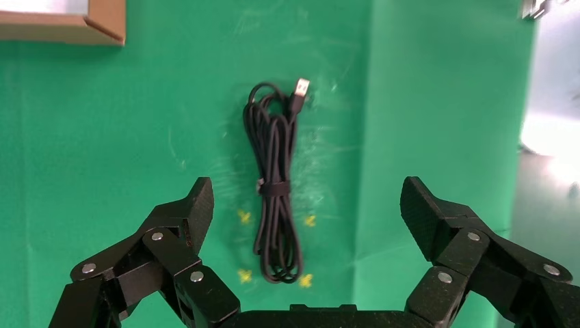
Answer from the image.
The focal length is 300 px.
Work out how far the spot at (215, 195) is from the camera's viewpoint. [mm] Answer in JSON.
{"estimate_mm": 285}
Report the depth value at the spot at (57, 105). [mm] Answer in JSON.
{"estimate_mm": 276}
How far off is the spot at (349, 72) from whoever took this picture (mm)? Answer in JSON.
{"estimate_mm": 267}
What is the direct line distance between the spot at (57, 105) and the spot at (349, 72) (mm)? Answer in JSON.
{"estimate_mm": 274}
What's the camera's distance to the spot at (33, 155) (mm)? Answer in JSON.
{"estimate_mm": 283}
